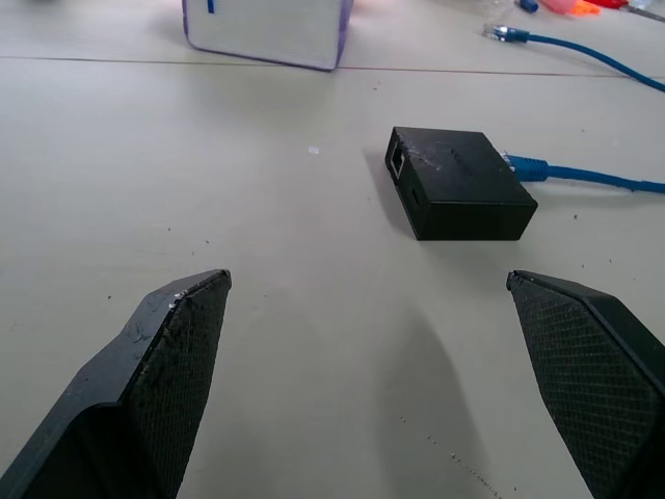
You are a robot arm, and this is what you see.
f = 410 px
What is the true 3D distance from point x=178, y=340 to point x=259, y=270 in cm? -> 5.9cm
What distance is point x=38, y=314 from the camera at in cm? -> 10.9cm
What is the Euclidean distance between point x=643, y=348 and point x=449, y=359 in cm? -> 6.0cm
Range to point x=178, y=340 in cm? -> 7.1cm
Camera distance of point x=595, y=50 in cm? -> 37.8cm
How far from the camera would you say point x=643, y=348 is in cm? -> 6.1cm
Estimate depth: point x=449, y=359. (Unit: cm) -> 11.8cm
